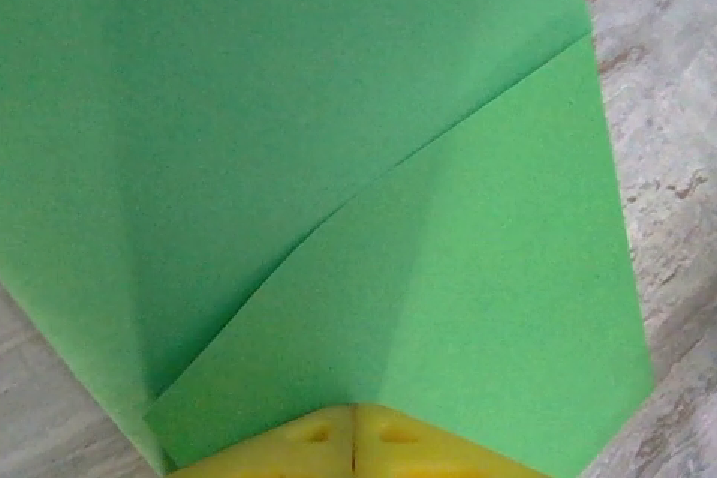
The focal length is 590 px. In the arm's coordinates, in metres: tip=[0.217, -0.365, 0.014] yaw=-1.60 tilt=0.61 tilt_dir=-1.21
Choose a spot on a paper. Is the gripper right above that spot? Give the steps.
Paper: pixel (464, 298)
Going straight down, the gripper lands at: (345, 436)
Error right in the picture ≈ 0.024 m
Error up in the picture ≈ 0.019 m
Picture right, in the arm's axes = (cos(yaw), sin(yaw)) = (cos(-1.60), sin(-1.60)) = (-0.029, -1.000)
Picture up, in the arm's axes = (-sin(yaw), cos(yaw)) = (1.000, -0.029)
Move = error right × picture right + error up × picture up = 0.024 × (-0.029, -1.000) + 0.019 × (1.000, -0.029) = (0.018, -0.025) m
Target = tip + move = (0.217, -0.365) + (0.018, -0.025) = (0.235, -0.390) m
Distance to move = √(0.018² + (-0.025)²) = 0.031 m
Lined up (within 0.02 m)? 0.031 ≥ 0.02, so no
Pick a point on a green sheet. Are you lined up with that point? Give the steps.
Green sheet: pixel (139, 68)
Going straight down, the gripper lands at: (345, 436)
Error right in the picture ≈ -0.028 m
Error up in the picture ≈ 0.057 m
Picture right, in the arm's axes = (cos(yaw), sin(yaw)) = (cos(-1.60), sin(-1.60)) = (-0.029, -1.000)
Picture up, in the arm's axes = (-sin(yaw), cos(yaw)) = (1.000, -0.029)
Move = error right × picture right + error up × picture up = -0.028 × (-0.029, -1.000) + 0.057 × (1.000, -0.029) = (0.058, 0.026) m
Target = tip + move = (0.217, -0.365) + (0.058, 0.026) = (0.275, -0.339) m
Distance to move = √(0.058² + 0.026²) = 0.064 m
Lined up (within 0.02 m)? 0.064 ≥ 0.02, so no
